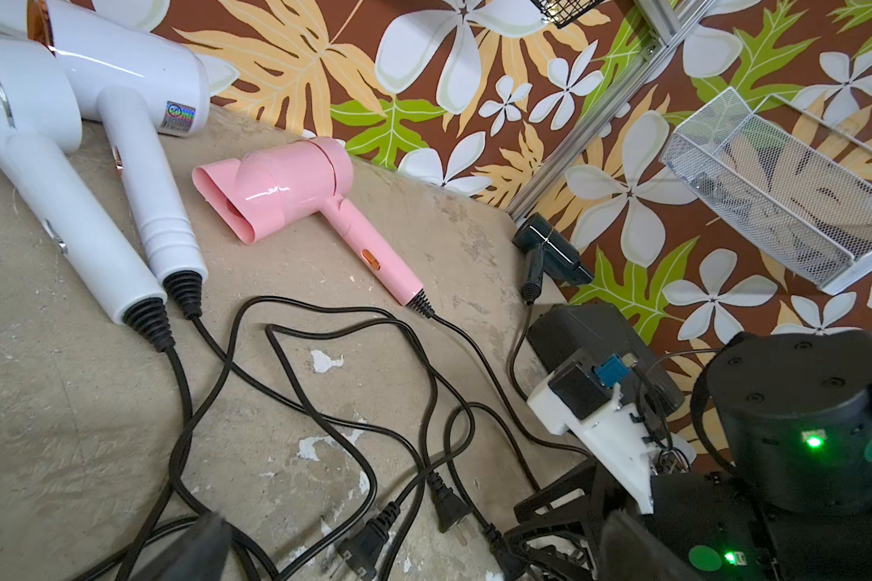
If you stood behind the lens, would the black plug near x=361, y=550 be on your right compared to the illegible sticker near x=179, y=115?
yes
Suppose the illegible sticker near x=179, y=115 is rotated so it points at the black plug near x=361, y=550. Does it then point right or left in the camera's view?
right
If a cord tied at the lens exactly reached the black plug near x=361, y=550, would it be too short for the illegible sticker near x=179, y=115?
yes
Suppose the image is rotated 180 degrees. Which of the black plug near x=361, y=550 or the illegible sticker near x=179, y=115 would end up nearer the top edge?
the black plug
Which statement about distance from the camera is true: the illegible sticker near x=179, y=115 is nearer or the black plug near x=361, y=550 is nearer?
the black plug is nearer
